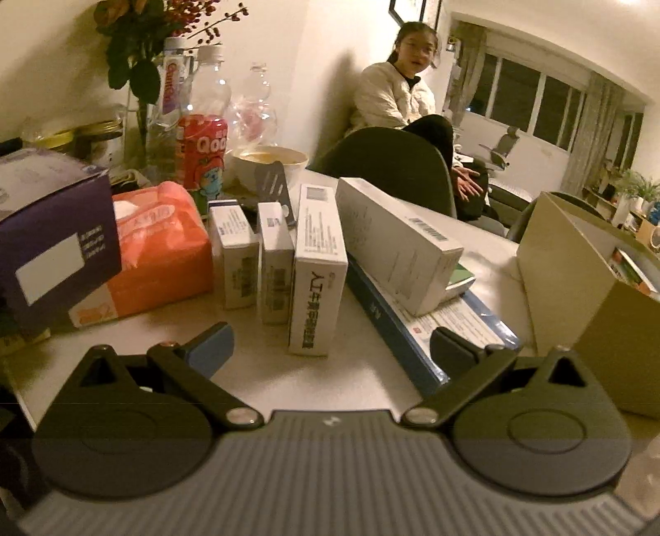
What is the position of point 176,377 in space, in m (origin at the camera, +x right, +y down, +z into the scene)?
(-0.043, 0.034, 0.074)

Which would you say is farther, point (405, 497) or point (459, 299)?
point (459, 299)

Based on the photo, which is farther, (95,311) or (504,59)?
(504,59)

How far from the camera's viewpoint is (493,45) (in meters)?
3.23

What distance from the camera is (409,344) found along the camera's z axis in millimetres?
207

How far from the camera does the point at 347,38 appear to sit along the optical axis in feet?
3.14

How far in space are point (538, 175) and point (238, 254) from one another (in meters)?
4.81

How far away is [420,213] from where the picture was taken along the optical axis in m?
0.51

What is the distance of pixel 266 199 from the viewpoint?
338 millimetres

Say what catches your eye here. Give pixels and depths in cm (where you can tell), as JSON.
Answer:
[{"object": "bowl", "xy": [291, 165], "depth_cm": 40.3}, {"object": "beige storage box", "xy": [578, 280], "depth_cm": 20.4}, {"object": "pale tabletop", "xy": [256, 375], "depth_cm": 18.7}, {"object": "purple carton", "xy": [54, 248]}, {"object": "orange tissue pack", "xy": [161, 252], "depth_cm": 19.2}, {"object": "long white box", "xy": [400, 239], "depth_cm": 23.2}]

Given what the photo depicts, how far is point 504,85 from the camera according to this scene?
3.52 m

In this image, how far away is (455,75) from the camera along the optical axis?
11.265ft

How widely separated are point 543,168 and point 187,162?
4826 mm

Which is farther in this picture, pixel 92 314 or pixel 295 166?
pixel 295 166

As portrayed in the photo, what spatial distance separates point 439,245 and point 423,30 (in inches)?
45.50

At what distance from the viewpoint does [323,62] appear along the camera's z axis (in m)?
0.90

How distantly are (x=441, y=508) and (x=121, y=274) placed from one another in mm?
214

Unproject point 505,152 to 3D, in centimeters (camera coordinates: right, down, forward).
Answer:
(241.0, -144.3, 358.5)
